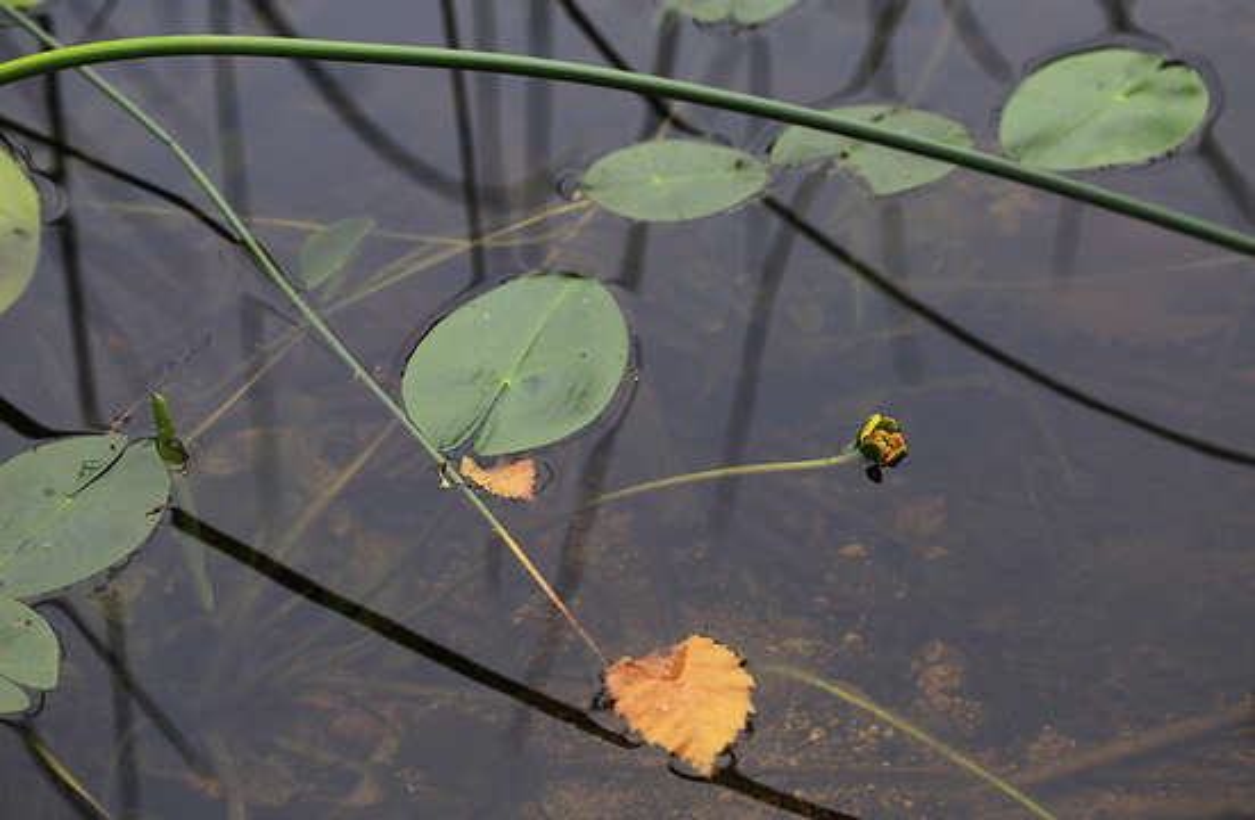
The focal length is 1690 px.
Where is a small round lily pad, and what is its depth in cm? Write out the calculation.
Position in the image: (1103, 110)
Edge pixels: (1001, 128), (1208, 94)
Span in pixels = √((1208 - 1001)² + (128 - 94)²) = 210 px
Actual span ≈ 8.9 cm
Distance = focal length · actual span / span in pixels = 1690 · 8.9 / 210 = 71.6 cm
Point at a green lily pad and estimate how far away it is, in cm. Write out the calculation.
Position in the image: (518, 365)
Edge pixels: (411, 413), (622, 317)
Span in pixels = √((622 - 411)² + (413 - 317)²) = 232 px
Actual span ≈ 8.7 cm
Distance = focal length · actual span / span in pixels = 1690 · 8.7 / 232 = 63.4 cm
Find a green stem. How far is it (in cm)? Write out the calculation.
Position in the image: (723, 474)
Edge pixels: (581, 509), (857, 454)
Span in pixels = √((857 - 581)² + (509 - 454)²) = 281 px
Actual span ≈ 10.4 cm
Distance = focal length · actual span / span in pixels = 1690 · 10.4 / 281 = 62.5 cm
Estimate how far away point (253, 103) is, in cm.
78.6
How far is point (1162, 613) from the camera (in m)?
0.578
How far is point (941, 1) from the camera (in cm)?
80.1
